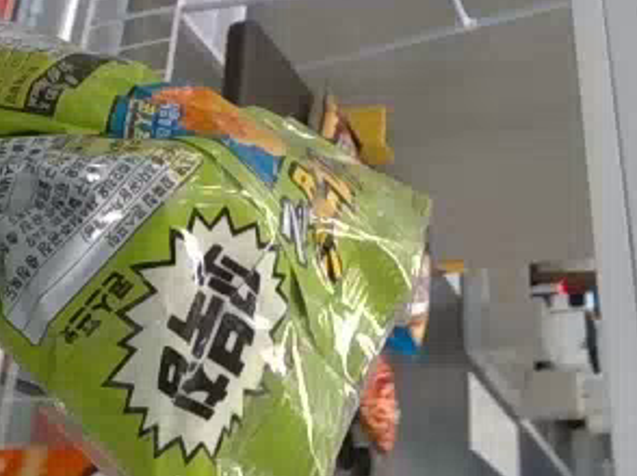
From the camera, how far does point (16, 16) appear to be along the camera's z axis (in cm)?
56.9

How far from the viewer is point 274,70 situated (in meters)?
1.446

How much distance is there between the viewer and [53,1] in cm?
59.6

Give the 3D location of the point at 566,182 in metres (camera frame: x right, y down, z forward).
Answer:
(0.541, -0.125, 1.944)

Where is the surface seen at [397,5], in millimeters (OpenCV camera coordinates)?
(163, -492, 1798)

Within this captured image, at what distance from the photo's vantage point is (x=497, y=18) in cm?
166.9

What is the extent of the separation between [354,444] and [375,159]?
0.618 metres

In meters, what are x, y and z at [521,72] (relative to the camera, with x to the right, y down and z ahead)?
(0.401, -0.335, 1.744)

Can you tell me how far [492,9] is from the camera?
1.784 metres

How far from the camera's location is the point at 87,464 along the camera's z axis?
1.226ft

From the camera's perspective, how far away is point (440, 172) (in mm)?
1951

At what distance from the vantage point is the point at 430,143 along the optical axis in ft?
6.155

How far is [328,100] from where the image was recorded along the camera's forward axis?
1543 millimetres
